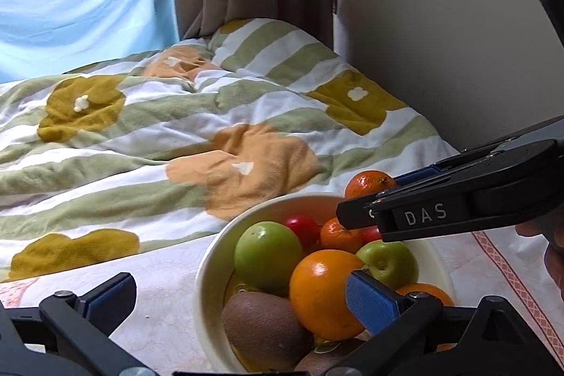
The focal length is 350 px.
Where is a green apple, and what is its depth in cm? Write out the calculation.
Pixel: (268, 255)
Endpoints: (253, 286), (280, 224)
Span in the image = sqrt((280 - 253)**2 + (286 - 224)**2) = 68 px
Real span ~ 5.1 cm
Distance = focal length * real span / span in the image = 350 * 5.1 / 68 = 26.2 cm
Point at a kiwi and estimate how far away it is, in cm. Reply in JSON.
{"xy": [260, 322], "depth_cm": 22.1}
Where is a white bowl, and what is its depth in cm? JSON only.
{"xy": [216, 268], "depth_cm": 27.0}
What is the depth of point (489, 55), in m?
0.654
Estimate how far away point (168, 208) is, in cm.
59.3
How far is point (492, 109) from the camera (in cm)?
70.8
